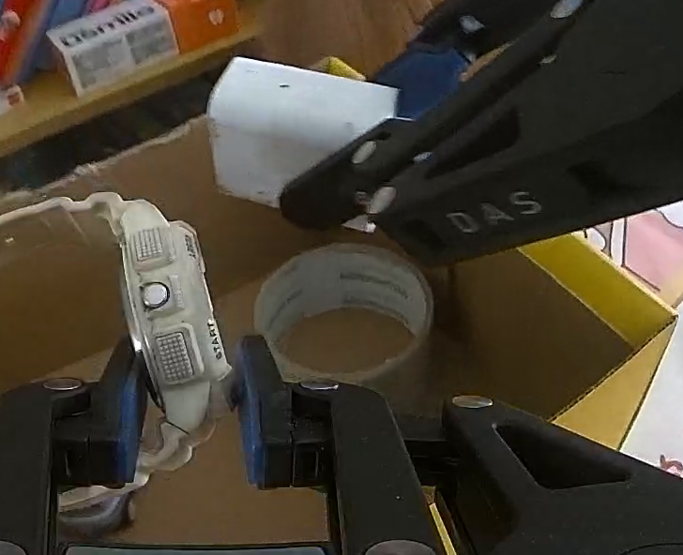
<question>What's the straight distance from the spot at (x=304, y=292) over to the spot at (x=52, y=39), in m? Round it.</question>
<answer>~0.30 m</answer>
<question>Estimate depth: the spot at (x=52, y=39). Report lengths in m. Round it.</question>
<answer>~0.48 m</answer>
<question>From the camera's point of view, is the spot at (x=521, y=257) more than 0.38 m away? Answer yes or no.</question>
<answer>no</answer>
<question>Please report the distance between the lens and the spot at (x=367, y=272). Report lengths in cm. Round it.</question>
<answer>~34 cm</answer>
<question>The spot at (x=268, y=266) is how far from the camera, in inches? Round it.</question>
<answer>~15 in</answer>
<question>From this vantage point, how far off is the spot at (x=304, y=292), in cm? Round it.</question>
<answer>~35 cm</answer>
